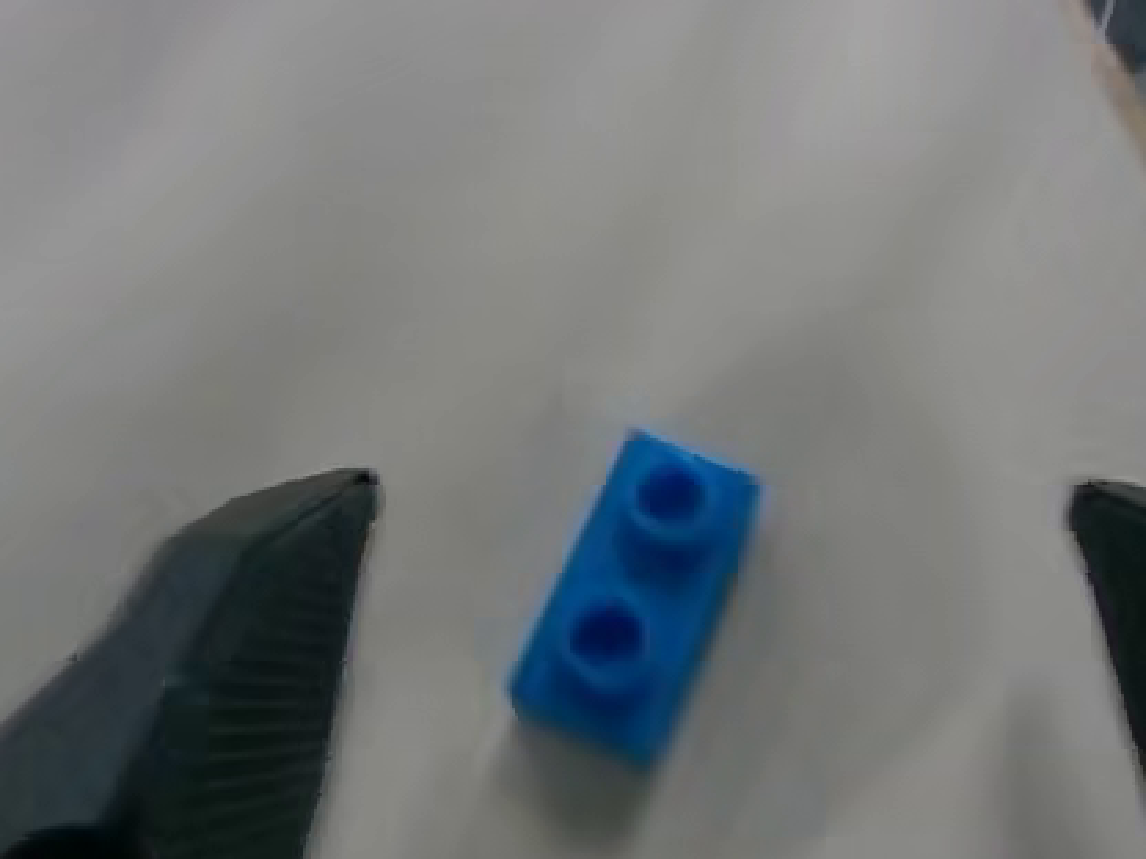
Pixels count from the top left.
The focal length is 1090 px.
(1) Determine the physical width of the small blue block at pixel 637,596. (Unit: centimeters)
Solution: Maybe 1.7 cm.
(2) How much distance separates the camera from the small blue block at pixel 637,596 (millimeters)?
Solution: Maybe 115 mm.
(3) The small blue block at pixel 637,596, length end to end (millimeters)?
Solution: Around 33 mm long.
